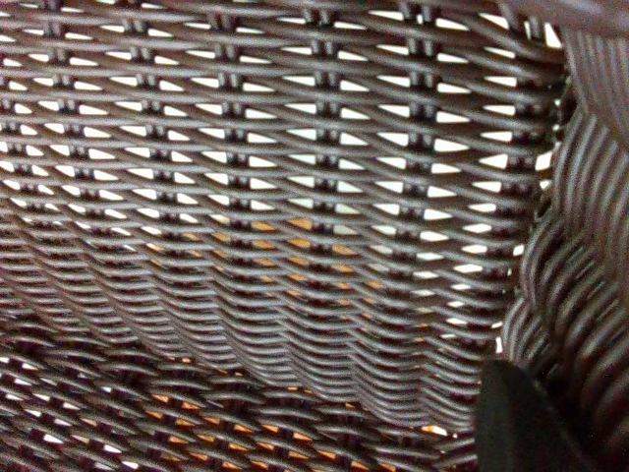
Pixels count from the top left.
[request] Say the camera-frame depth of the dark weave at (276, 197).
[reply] 0.178 metres
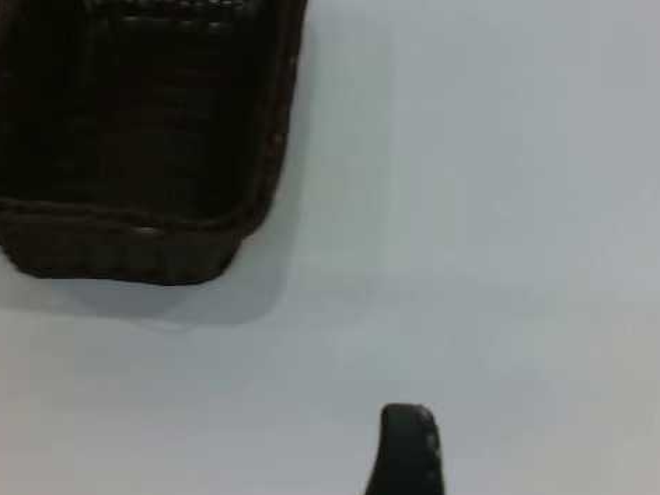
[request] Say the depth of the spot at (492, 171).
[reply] 0.614 metres
